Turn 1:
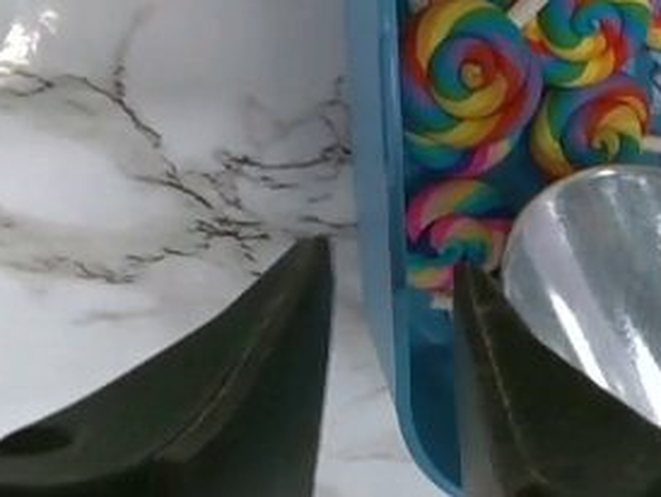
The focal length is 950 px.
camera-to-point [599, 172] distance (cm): 17.3
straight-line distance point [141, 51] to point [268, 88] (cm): 2.5
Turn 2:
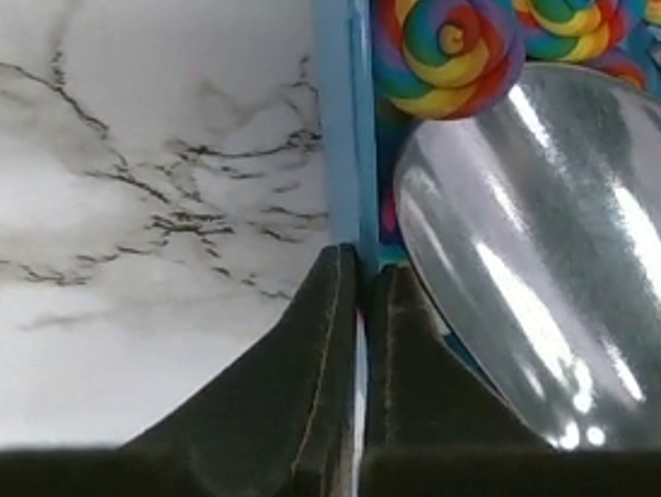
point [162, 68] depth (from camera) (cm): 16.2
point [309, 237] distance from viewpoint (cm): 18.8
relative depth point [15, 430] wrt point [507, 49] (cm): 5.6
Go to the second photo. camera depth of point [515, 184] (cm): 15.3
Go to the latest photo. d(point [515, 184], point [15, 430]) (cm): 11.4
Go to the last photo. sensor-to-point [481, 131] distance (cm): 15.4
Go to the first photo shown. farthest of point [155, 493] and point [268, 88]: point [268, 88]
